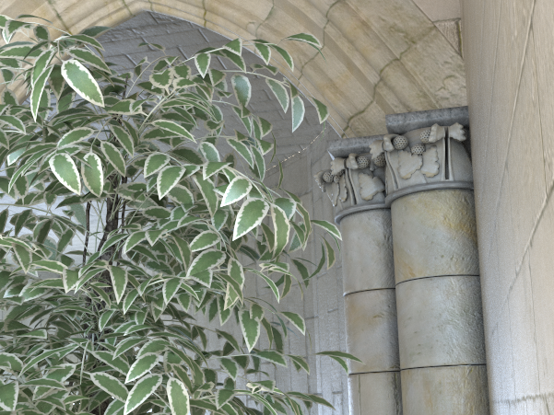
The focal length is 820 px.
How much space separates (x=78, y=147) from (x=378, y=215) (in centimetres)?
139

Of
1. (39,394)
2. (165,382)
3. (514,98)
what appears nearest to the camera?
(514,98)

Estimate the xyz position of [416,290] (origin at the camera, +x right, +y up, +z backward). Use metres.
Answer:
(0.36, -0.22, -2.12)

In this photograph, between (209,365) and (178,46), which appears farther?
(209,365)

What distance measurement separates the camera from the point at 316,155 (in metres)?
7.28

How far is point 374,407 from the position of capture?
221 cm

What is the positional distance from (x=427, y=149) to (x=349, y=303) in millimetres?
497

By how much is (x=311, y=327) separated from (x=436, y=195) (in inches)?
204

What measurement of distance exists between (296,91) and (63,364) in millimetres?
581

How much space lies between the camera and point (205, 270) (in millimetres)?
890

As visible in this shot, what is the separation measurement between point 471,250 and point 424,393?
39 centimetres

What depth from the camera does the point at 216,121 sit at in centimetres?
119

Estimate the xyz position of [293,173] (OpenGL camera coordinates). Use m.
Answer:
(0.16, 0.31, -7.74)

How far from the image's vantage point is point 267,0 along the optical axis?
2610mm

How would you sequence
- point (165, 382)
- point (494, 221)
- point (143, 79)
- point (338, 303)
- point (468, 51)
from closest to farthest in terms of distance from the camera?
point (165, 382), point (494, 221), point (468, 51), point (143, 79), point (338, 303)

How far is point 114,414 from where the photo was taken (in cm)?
89

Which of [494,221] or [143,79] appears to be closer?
[494,221]

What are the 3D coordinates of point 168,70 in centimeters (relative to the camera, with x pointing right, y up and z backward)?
(-13, 17, -102)

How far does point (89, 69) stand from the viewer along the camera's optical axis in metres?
1.21

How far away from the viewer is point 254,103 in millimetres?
6480

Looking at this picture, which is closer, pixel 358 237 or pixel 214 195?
pixel 214 195

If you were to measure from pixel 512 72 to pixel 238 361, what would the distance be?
0.63m

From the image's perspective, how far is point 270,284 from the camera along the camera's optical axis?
1.04 m
